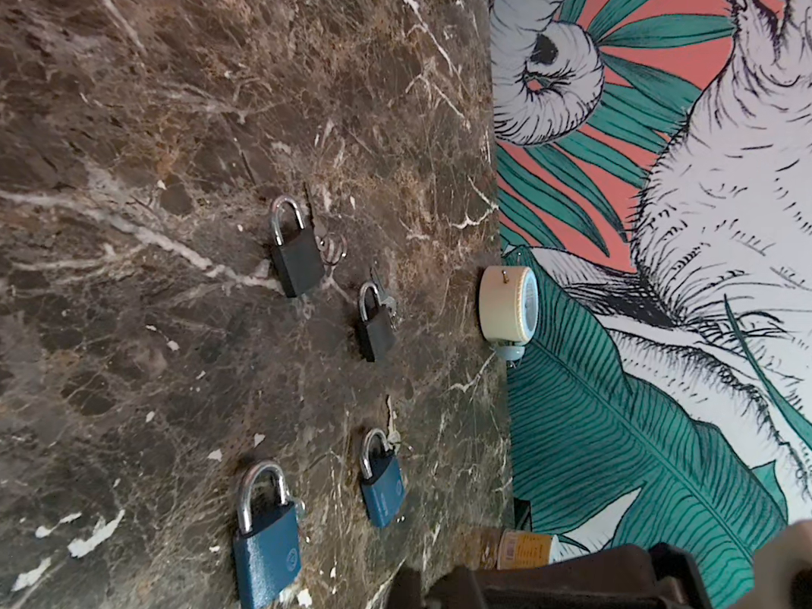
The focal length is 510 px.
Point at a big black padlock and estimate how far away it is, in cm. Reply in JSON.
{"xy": [296, 256], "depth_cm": 28.4}
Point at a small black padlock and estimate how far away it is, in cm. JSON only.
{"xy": [377, 335], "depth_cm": 36.2}
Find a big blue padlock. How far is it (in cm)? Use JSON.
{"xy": [265, 544], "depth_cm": 25.1}
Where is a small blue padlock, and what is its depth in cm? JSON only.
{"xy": [382, 481], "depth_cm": 35.5}
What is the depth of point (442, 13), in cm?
52.2
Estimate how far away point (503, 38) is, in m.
0.745
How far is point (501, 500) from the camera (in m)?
0.647
